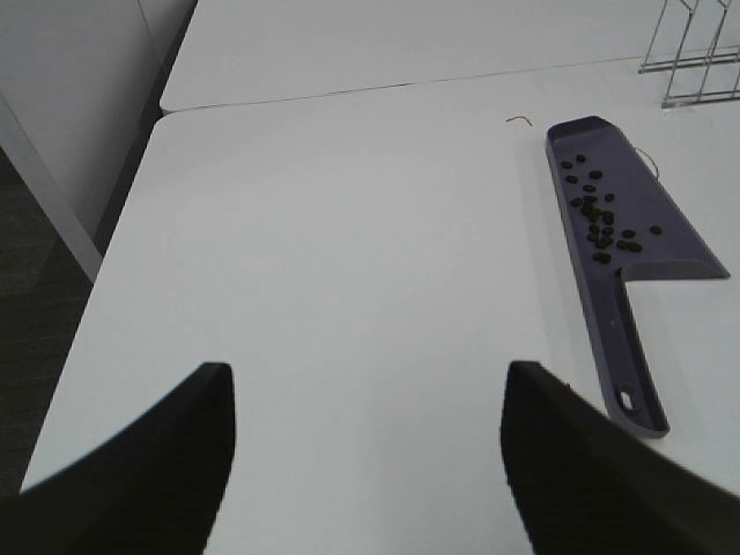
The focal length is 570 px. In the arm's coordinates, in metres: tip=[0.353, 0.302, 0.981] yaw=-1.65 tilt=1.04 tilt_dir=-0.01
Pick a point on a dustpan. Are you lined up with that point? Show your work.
Dustpan: at (648, 237)
Spot straight below the gripper: below the image
Offset right in the image ≈ 0.202 m
Offset up in the image ≈ 0.248 m
Image right, in the arm's axes = (cos(yaw), sin(yaw)) = (cos(-1.65), sin(-1.65)) = (-0.079, -0.997)
Image up, in the arm's axes = (-sin(yaw), cos(yaw)) = (0.997, -0.079)
Move = offset right × image right + offset up × image up = 0.202 × (-0.079, -0.997) + 0.248 × (0.997, -0.079) = (0.231, -0.221) m
Goal = tip + move = (0.353, 0.302) + (0.231, -0.221) = (0.584, 0.081) m
Length of the move = √(0.231² + (-0.221)²) = 0.320 m
Lined up (within 0.02 m)? 0.320 ≥ 0.02, so no
